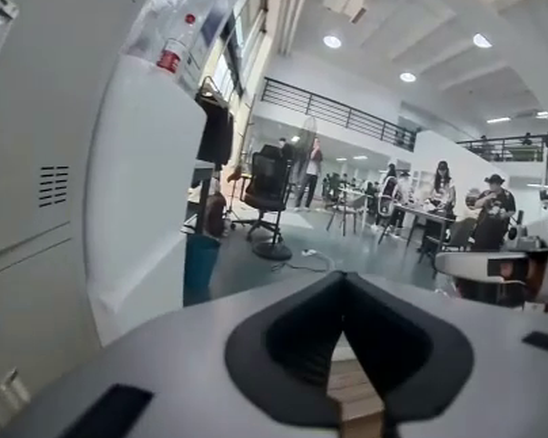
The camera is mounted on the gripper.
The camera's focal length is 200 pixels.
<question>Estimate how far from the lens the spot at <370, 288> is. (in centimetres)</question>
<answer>~9.1 centimetres</answer>
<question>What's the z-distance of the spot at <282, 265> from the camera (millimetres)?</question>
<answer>~1969 millimetres</answer>
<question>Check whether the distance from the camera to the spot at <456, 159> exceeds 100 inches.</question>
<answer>Yes</answer>
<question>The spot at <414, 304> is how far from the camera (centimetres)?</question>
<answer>~6.6 centimetres</answer>
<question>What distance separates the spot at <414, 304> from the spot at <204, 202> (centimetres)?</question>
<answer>~168.4 centimetres</answer>
